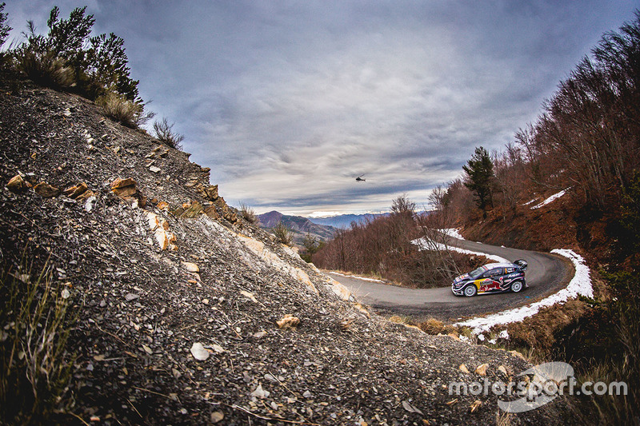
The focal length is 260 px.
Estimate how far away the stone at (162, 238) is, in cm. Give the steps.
Edge pixels: (157, 228), (166, 249)
Actual size ≈ 38.4 cm
Size in pixels = √((166 - 157)² + (249 - 228)²) = 23 px
Distance from the camera = focal length · actual size / size in pixels = 260 · 38.4 / 23 = 434.1 cm
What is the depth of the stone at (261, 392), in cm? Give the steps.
Edge pixels: (257, 386), (267, 397)
Actual size ≈ 14.3 cm
Size in pixels = √((267 - 257)² + (397 - 386)²) = 15 px
Distance from the camera = focal length · actual size / size in pixels = 260 · 14.3 / 15 = 247.9 cm
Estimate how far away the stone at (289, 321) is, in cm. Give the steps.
Edge pixels: (276, 322), (300, 320)
Actual size ≈ 35.4 cm
Size in pixels = √((300 - 276)² + (322 - 320)²) = 24 px
Distance from the camera = focal length · actual size / size in pixels = 260 · 35.4 / 24 = 383.5 cm
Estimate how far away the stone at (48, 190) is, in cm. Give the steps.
Edge pixels: (35, 185), (57, 195)
Actual size ≈ 34.9 cm
Size in pixels = √((57 - 35)² + (195 - 185)²) = 24 px
Distance from the camera = focal length · actual size / size in pixels = 260 · 34.9 / 24 = 378.1 cm
